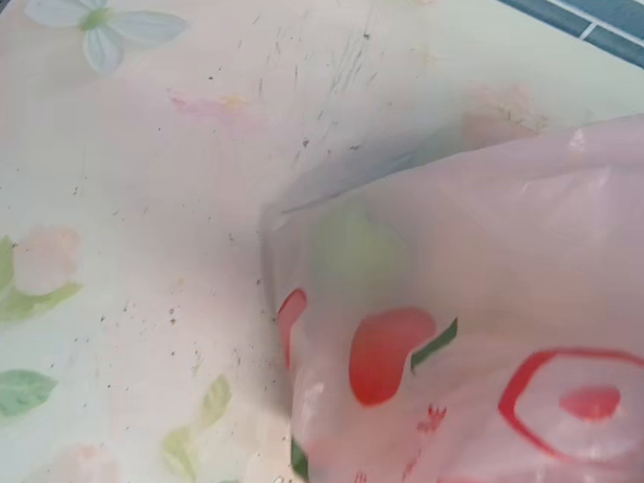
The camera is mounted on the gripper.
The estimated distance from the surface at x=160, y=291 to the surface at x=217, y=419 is 87 mm.
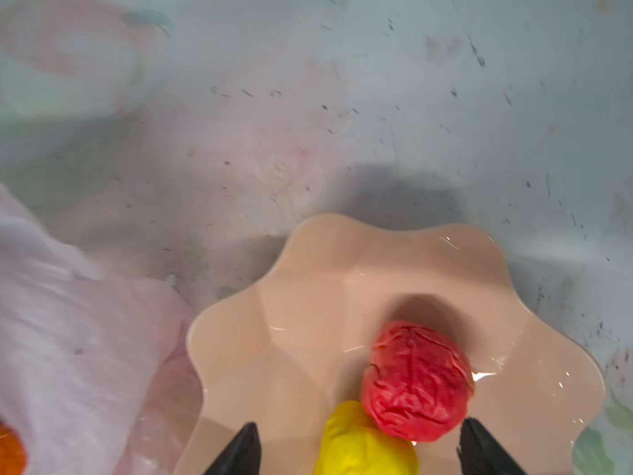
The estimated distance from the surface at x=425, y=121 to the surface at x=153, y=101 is 244 mm.
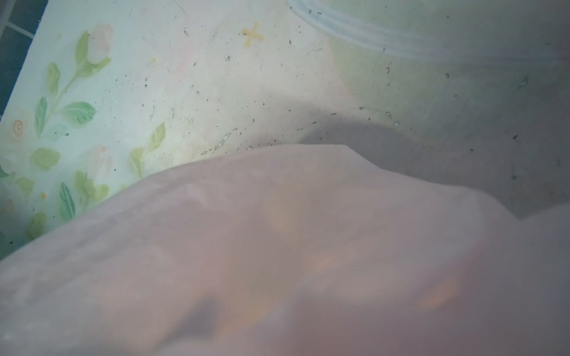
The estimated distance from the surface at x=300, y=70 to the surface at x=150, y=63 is 175 mm.
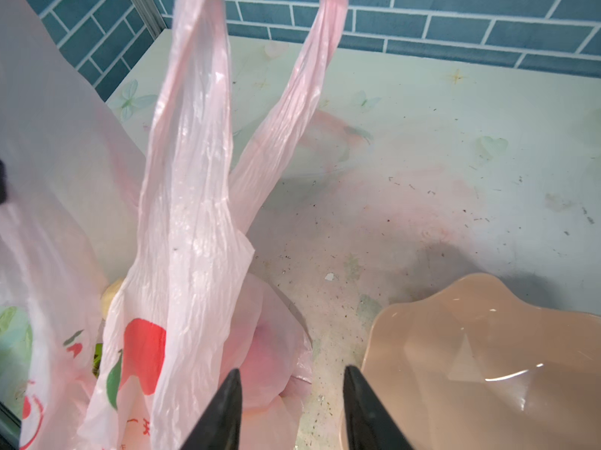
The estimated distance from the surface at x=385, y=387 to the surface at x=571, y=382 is 159 mm.
